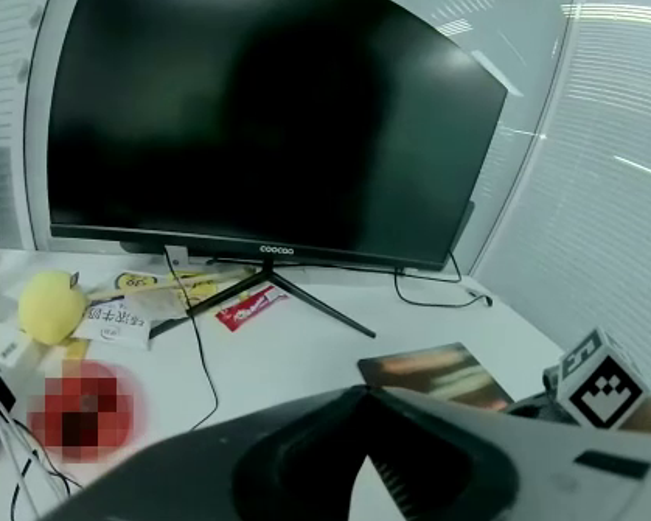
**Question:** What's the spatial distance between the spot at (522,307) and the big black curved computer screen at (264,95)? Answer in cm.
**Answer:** It's about 88.8 cm.

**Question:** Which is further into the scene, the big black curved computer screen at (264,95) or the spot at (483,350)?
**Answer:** The spot at (483,350) is further away.

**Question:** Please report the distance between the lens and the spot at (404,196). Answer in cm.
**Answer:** 33.2 cm from the camera.

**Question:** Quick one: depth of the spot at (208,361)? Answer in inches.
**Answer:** 10.2 in.

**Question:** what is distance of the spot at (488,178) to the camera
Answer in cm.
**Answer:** Approximately 61.3 cm.

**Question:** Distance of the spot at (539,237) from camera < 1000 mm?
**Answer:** Yes.

